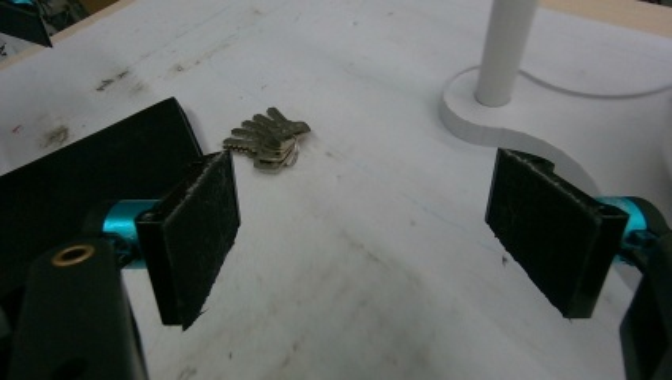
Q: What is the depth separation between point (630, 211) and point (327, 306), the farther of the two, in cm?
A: 8.0 cm.
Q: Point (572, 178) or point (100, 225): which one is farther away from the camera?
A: Point (572, 178).
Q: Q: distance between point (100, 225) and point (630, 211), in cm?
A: 12.5 cm.
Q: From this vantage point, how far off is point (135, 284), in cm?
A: 18.6 cm.
